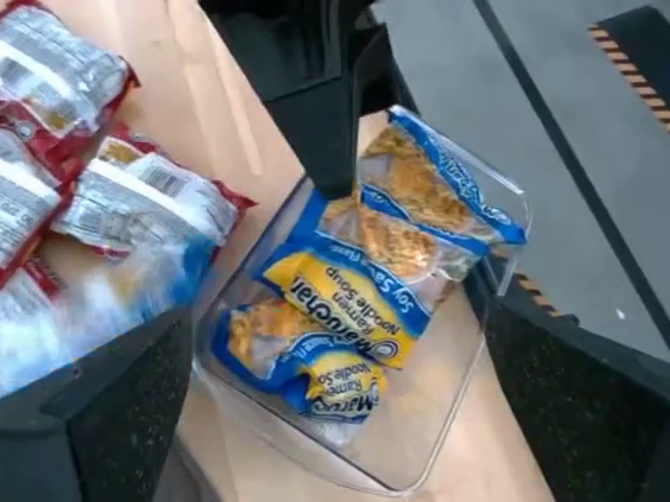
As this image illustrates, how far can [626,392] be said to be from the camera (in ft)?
0.228

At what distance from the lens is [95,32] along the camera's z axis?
16.04 inches

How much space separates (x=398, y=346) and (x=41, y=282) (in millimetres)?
257

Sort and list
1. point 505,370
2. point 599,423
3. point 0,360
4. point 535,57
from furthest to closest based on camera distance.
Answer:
1. point 535,57
2. point 0,360
3. point 505,370
4. point 599,423

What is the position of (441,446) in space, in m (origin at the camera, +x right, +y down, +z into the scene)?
(0.084, 0.156, 0.368)

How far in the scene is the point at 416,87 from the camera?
1.718 m

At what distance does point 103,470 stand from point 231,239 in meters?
0.317

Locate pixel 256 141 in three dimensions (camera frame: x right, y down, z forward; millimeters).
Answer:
(-74, -102, 416)

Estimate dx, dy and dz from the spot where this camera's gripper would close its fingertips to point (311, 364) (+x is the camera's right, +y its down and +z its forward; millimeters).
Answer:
(-16, 53, 175)

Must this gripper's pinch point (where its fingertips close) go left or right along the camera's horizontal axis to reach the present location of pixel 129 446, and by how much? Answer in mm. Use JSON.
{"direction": "left", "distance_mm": 35}

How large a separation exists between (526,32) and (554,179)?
734 millimetres

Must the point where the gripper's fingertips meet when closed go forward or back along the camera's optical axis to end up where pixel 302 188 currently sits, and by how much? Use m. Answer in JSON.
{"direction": "forward", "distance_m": 0.175}

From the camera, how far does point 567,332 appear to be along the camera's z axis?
0.089 meters

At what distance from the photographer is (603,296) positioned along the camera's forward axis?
1.601m

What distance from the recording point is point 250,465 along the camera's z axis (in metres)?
0.322

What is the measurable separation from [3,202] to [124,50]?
200 mm

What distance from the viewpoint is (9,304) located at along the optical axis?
0.283 meters

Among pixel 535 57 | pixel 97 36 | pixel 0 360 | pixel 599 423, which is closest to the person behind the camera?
pixel 599 423

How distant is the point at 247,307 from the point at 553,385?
23.8cm

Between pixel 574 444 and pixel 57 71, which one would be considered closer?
pixel 574 444

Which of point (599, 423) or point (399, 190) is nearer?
point (599, 423)

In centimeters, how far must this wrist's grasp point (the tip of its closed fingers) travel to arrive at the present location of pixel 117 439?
5.5

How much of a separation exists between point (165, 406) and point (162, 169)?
0.947 ft

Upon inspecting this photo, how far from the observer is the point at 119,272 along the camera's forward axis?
328 mm

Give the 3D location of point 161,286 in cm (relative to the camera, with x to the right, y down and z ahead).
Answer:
(-12.6, 2.6, 31.8)

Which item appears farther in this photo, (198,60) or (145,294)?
(198,60)

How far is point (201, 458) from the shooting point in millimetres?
312
